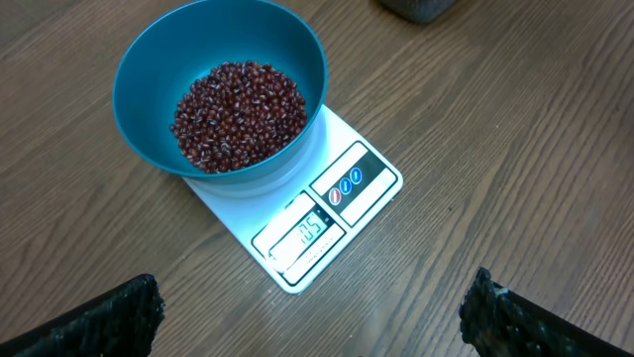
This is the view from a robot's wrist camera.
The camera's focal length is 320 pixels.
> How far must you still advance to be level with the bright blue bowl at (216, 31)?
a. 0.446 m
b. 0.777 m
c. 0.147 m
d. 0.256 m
d. 0.256 m
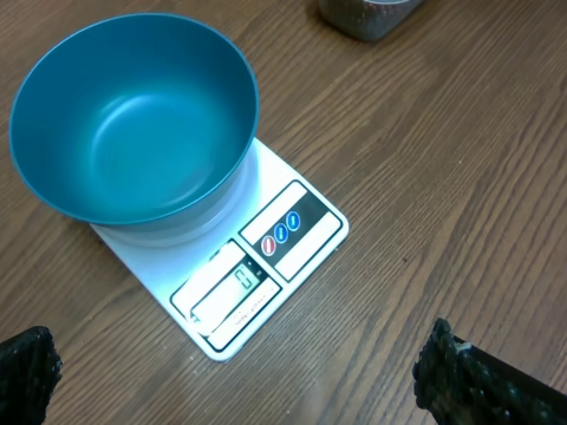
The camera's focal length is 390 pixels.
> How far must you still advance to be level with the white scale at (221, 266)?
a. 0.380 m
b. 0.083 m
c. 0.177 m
c. 0.177 m
